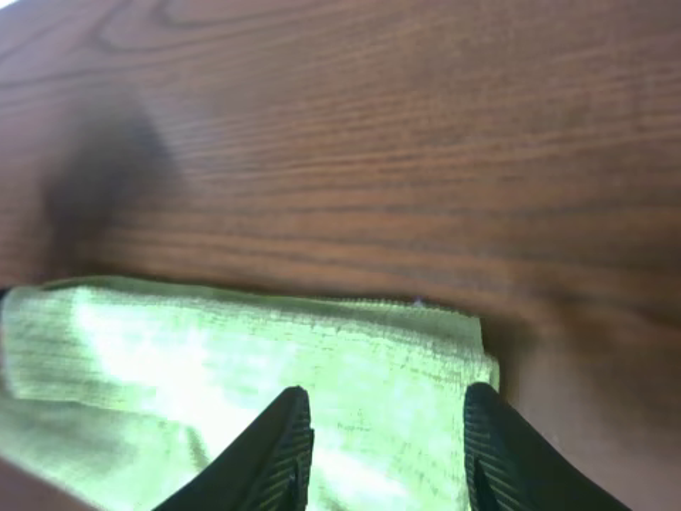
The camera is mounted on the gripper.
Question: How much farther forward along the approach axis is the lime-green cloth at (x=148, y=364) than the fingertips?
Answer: Still 11.4 cm.

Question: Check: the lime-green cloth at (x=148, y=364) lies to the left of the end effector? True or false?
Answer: True

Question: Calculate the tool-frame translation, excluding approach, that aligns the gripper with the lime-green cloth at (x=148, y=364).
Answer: Move the gripper 11.7 cm to the left and 7.5 cm down.

